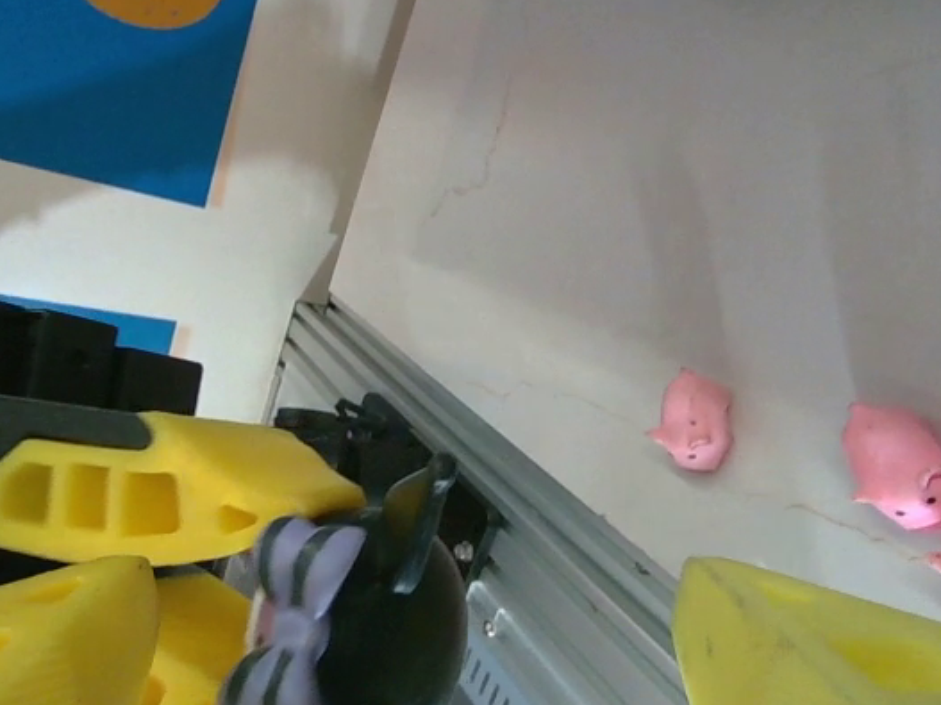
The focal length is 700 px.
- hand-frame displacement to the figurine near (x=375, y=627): Left: 0.2 inches, down: 0.4 inches, forward: 0.1 inches
